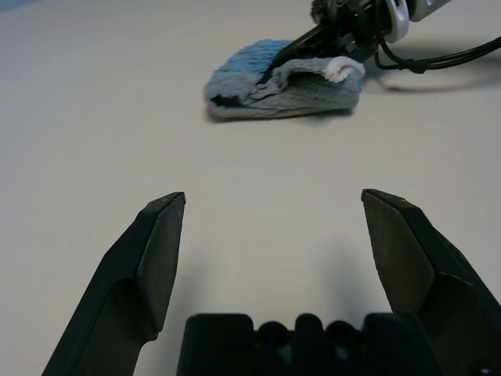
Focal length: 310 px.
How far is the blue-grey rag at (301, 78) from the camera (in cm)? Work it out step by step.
Physical size ≈ 13.9 cm
Edge pixels: (209, 80), (362, 77)
Apparent size = √((362 - 209)² + (80 - 77)²) = 153 px
Depth = focal length × physical size / apparent size = 310 × 13.9 / 153 = 28.2 cm
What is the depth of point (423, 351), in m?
0.057
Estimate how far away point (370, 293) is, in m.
0.166
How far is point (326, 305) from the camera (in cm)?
16.3
